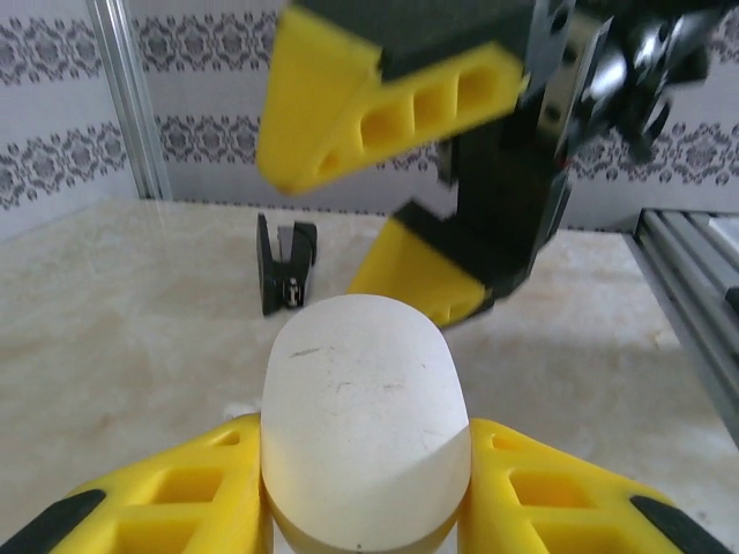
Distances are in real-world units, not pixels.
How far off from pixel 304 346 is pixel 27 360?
1.116 feet

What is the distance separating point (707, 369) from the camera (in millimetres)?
313

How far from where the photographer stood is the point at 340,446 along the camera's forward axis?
3.08 inches

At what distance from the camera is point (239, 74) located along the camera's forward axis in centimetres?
63.7

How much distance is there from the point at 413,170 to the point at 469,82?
0.539 m

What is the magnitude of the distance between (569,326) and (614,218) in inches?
12.03

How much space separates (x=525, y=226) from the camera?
172mm

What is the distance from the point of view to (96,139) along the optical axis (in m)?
0.654

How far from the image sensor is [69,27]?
0.595 meters

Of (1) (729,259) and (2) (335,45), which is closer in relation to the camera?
(2) (335,45)

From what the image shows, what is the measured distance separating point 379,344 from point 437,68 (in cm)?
5.8

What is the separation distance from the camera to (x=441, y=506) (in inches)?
2.92

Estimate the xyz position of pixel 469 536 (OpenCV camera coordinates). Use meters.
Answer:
(0.018, 0.042, 0.073)

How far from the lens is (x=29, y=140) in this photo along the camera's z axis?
560 mm

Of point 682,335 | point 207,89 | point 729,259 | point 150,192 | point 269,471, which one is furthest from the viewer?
point 150,192

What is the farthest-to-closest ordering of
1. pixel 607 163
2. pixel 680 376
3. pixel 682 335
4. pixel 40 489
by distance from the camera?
pixel 607 163, pixel 682 335, pixel 680 376, pixel 40 489

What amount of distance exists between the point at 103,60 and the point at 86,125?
0.100 meters

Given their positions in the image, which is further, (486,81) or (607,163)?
(607,163)

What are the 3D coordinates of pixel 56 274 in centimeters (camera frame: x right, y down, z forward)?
(-31.4, -0.7, 46.2)

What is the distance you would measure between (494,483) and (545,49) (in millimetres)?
93

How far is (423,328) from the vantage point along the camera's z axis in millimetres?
97

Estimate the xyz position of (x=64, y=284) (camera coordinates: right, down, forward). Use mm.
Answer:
(-291, 4, 440)
